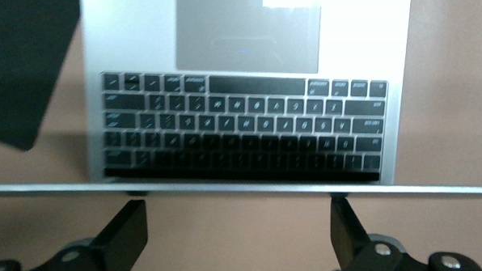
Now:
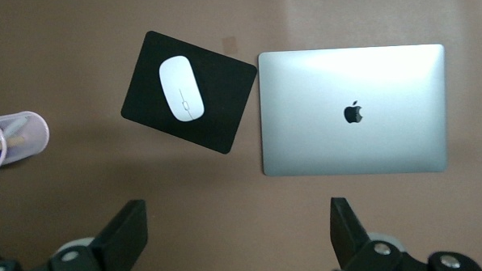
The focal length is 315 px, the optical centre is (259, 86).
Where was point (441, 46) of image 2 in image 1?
out of view
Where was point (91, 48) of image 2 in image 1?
out of view
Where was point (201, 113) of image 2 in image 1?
out of view
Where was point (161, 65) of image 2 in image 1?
out of view
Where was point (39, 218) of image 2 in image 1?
out of view
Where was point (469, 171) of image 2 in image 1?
[425, 197]
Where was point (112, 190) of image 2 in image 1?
out of view
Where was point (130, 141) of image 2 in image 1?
out of view
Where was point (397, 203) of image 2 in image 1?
[311, 241]
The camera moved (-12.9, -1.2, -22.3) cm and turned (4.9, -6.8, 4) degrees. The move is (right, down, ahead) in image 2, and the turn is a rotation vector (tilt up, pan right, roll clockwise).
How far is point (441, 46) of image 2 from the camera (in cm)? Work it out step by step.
Same point in image 1: out of view, so can't triangulate
Estimated depth ≈ 50.7 cm
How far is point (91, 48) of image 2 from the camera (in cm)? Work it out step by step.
Same point in image 1: out of view, so can't triangulate
Estimated depth ≈ 55.6 cm
